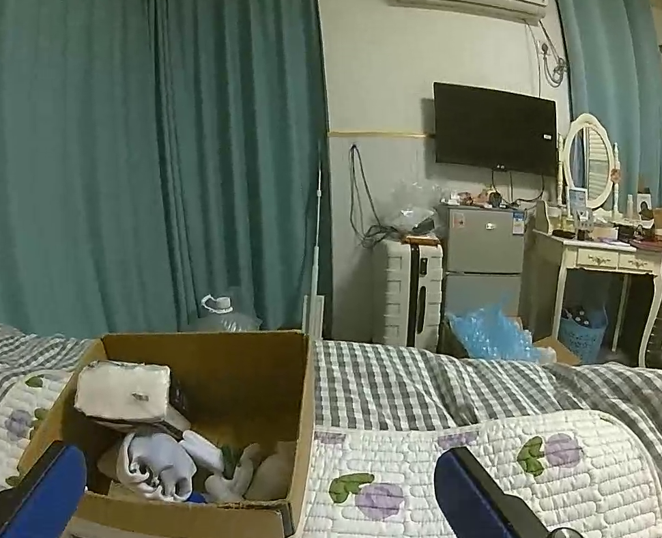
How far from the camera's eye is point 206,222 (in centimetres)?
227.8

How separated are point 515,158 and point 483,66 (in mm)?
535

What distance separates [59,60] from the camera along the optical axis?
3.896ft

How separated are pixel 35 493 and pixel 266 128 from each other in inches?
90.50

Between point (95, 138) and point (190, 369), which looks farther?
point (95, 138)

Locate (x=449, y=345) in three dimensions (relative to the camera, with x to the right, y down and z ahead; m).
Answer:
(0.530, 0.323, 1.791)

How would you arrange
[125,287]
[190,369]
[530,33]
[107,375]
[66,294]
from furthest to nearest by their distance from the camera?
[530,33] → [125,287] → [66,294] → [190,369] → [107,375]

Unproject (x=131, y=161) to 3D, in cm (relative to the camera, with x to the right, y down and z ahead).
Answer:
(-93.1, -54.4, 181.5)

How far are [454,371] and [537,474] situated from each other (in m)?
0.24

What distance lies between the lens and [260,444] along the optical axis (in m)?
0.39

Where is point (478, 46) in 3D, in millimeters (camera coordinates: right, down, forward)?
(868, -1257, 2035)

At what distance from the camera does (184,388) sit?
0.41 metres

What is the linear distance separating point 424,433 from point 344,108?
2007 mm

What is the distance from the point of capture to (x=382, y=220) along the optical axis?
223.5 centimetres

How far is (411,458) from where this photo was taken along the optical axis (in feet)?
1.28

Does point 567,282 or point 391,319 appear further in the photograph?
point 567,282

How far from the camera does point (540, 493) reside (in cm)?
32.0

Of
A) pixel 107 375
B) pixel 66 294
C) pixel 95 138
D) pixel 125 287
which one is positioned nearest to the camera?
pixel 107 375

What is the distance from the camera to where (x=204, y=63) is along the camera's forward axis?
2.11m

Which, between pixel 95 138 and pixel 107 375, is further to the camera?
pixel 95 138

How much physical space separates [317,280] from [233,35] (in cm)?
148.8

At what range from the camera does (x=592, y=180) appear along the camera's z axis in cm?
208.3

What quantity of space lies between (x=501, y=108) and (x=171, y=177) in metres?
1.84
